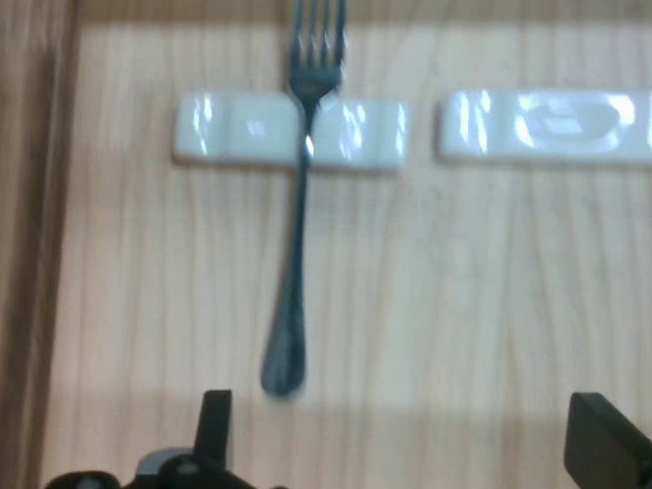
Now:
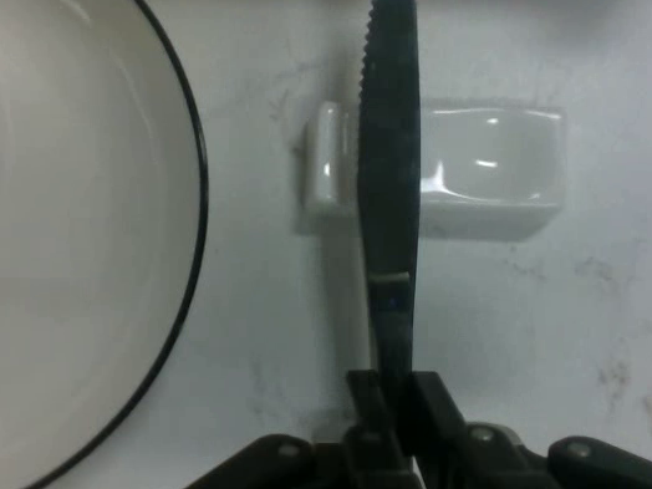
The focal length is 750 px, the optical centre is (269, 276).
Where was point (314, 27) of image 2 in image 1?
out of view
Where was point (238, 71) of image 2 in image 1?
out of view
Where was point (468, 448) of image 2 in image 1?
on the gripper
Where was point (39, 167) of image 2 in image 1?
out of view
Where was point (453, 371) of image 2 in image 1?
out of view
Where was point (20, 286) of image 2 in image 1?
out of view
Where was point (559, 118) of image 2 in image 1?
out of view
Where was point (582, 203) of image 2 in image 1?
out of view
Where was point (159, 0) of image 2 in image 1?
out of view
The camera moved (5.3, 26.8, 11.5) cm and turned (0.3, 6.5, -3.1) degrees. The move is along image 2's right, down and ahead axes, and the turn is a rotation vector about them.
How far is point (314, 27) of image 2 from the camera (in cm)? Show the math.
Same point in image 1: out of view, so can't triangulate
Depth ≈ 22.7 cm
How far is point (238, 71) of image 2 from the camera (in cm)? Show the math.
Same point in image 1: out of view, so can't triangulate
Depth ≈ 22.5 cm
